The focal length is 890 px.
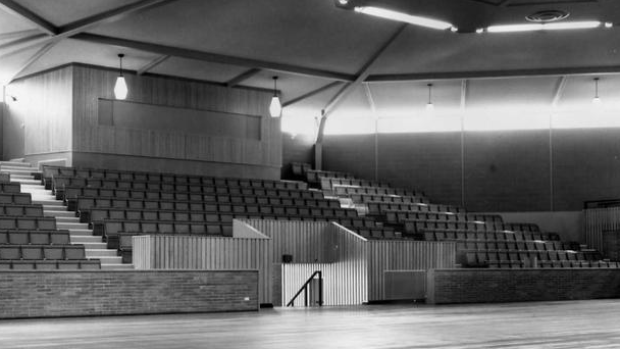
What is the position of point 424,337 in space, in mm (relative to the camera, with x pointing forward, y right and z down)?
(9613, 1240, 1758)

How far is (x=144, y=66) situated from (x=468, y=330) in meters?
11.9

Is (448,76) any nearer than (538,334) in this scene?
No

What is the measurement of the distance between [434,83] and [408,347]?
14987 mm

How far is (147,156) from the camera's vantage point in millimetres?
20626

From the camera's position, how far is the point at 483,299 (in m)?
17.4

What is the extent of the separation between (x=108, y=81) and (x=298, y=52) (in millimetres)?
4387

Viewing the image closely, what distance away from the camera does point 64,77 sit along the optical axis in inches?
780

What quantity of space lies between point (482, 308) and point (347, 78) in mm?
8361

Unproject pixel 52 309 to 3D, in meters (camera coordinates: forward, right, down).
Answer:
(12.86, -3.72, 1.95)

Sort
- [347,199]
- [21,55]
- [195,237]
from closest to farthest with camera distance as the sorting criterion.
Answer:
[195,237] → [21,55] → [347,199]

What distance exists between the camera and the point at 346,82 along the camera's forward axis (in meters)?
22.0

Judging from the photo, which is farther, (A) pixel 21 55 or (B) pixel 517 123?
(B) pixel 517 123

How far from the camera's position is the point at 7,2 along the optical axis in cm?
1516

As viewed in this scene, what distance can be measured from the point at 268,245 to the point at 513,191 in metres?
10.6

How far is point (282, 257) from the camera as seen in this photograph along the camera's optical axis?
17309 millimetres

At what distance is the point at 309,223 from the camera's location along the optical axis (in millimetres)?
17920

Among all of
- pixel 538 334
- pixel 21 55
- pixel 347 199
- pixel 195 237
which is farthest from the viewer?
pixel 347 199

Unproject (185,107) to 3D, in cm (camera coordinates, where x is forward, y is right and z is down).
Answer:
(2141, -301, -161)

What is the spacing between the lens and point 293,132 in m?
25.0

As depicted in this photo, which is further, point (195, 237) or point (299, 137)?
point (299, 137)

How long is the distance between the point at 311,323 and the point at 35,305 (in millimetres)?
4137

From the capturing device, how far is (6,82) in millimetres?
20958
